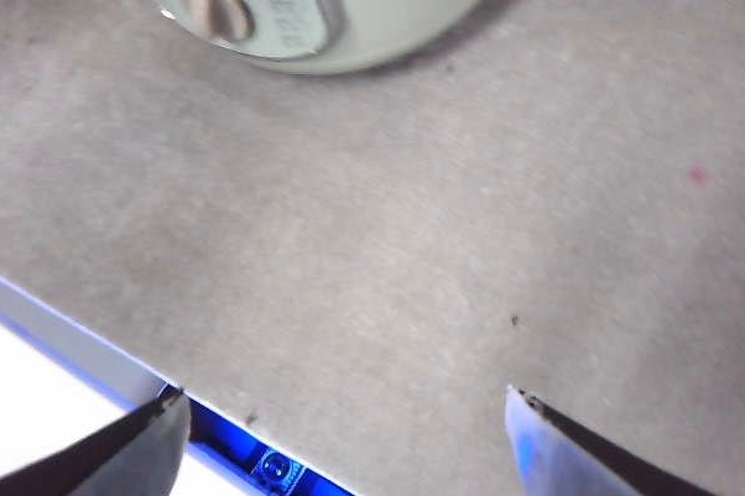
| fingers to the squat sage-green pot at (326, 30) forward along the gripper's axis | 8 in |
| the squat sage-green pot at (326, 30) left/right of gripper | Left |
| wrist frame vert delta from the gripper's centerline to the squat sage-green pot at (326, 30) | Up 4 in |
